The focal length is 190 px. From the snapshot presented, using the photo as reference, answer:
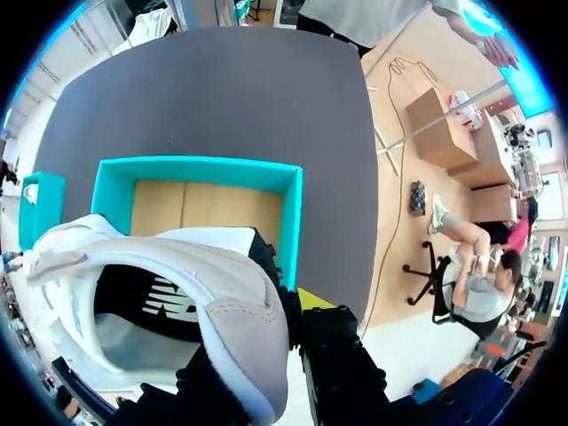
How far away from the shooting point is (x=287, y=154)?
0.401m

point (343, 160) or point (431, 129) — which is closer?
point (343, 160)

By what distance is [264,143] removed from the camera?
39.6 centimetres

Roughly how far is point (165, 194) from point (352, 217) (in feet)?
1.402

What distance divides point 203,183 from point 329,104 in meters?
0.377

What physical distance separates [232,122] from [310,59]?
34.6cm

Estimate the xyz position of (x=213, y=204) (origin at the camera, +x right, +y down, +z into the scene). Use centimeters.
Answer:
(-14.1, -2.7, 36.9)

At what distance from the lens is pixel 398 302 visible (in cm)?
124.8

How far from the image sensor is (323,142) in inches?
16.34

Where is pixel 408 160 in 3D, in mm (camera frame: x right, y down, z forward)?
(1127, -510, 1341)

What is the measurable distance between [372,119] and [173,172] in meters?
0.521

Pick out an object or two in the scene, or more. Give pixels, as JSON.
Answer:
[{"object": "shoe", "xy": [169, 301]}, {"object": "shoebox", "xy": [291, 213]}]

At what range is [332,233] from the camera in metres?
0.406

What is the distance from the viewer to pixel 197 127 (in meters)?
0.377

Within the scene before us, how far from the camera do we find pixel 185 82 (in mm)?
377

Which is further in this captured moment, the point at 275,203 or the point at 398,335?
the point at 398,335

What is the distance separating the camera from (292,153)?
40.3cm
